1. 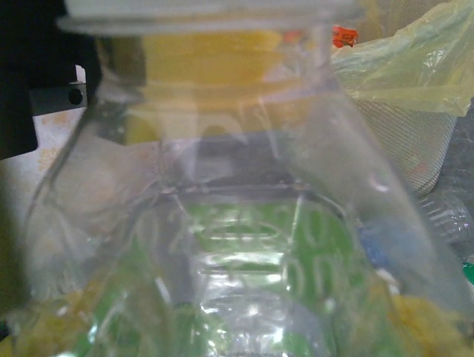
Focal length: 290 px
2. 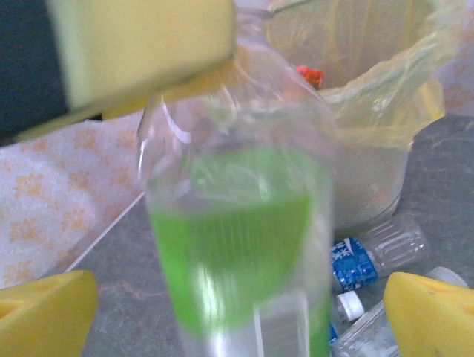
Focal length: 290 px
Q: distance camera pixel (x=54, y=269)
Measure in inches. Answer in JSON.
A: {"value_in": 26.3}
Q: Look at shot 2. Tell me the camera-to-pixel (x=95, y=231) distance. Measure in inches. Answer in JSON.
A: {"value_in": 28.2}
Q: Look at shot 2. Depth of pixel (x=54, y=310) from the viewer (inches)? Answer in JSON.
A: {"value_in": 2.9}
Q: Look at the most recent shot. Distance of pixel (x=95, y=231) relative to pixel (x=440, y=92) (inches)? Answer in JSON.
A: {"value_in": 28.9}
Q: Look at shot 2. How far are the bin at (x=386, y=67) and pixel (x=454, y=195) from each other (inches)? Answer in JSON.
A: {"value_in": 12.5}
